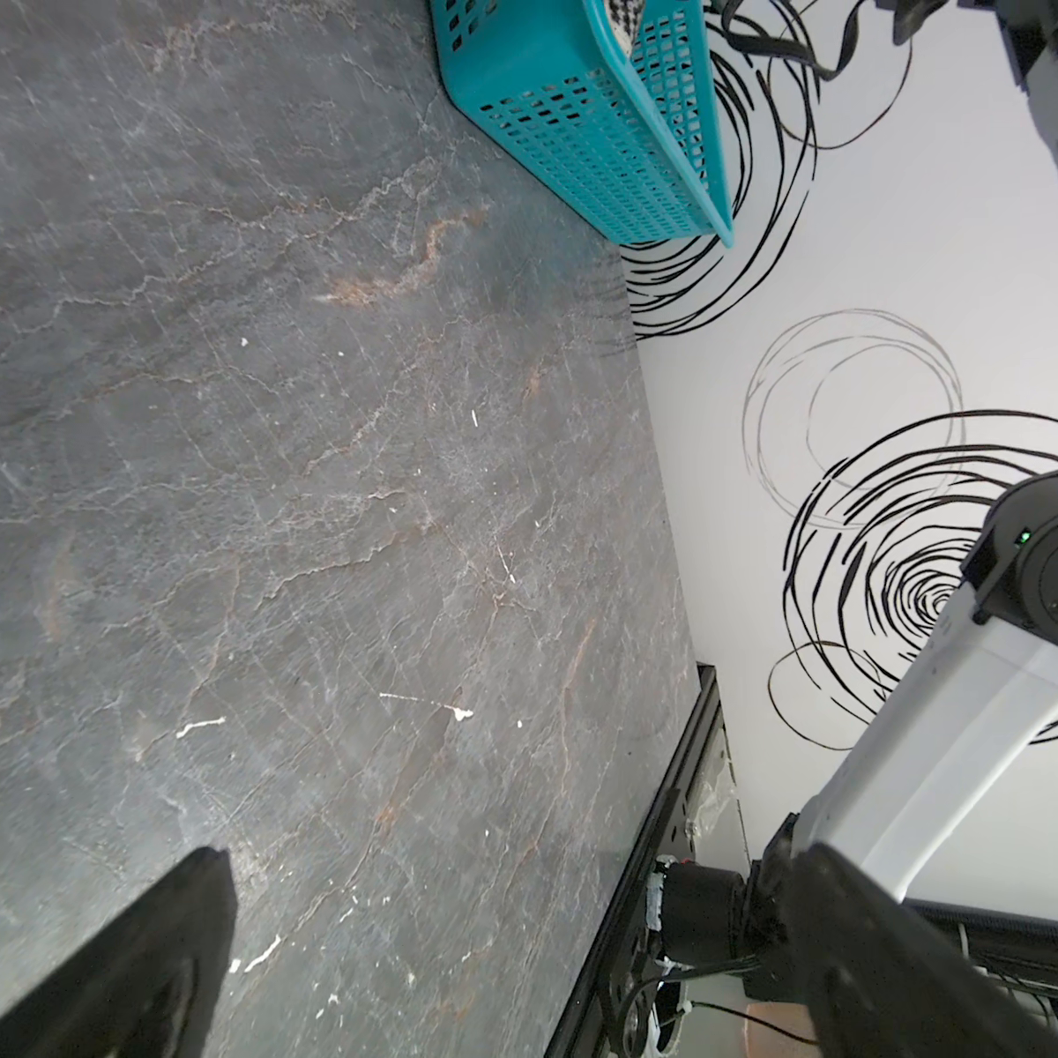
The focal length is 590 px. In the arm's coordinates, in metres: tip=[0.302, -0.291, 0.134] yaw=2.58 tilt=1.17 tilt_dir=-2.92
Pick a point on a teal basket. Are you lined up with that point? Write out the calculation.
Teal basket: pixel (603, 122)
Going straight down, the gripper lands at: (105, 798)
Gap right in the picture ≈ 0.179 m
Gap up in the picture ≈ 0.325 m
Picture right, in the arm's axes = (cos(yaw), sin(yaw)) = (cos(2.58), sin(2.58)) = (-0.846, 0.533)
Picture up, in the arm's axes = (-sin(yaw), cos(yaw)) = (-0.533, -0.846)
Move = gap right · picture right + gap up · picture up = 0.179 · (-0.846, 0.533) + 0.325 · (-0.533, -0.846) = (-0.325, -0.180) m
Goal = tip + move = (0.302, -0.291) + (-0.325, -0.180) = (-0.023, -0.471) m
Distance to move = √((-0.325)² + (-0.180)²) = 0.372 m
Lined up (within 0.02 m)? 0.372 ≥ 0.02, so no
